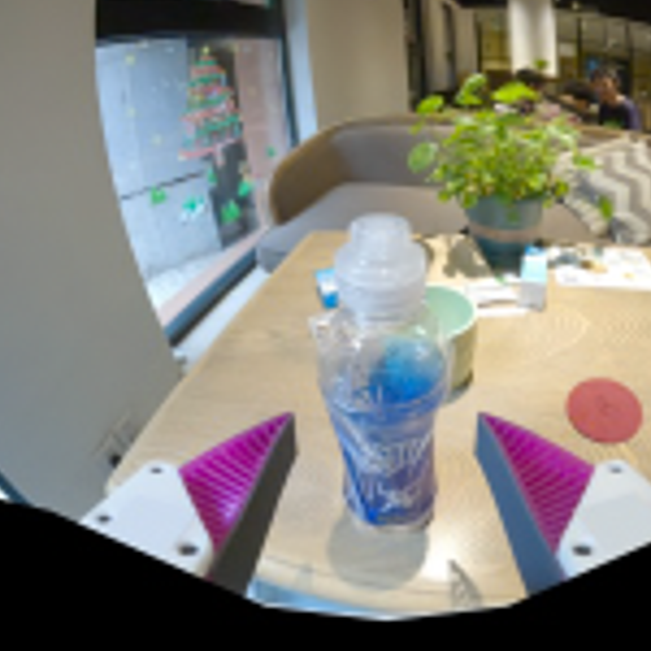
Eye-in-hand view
Point to the leafy green potted plant.
<496, 158>
Does the surface at <366, 206> lie beyond 300 centimetres of the camera?
No
Say how far the surface at <336, 479> is from the flat red disc near <605, 410>. Say it as you would aloud.
Twenty-seven centimetres
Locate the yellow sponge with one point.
Not in frame
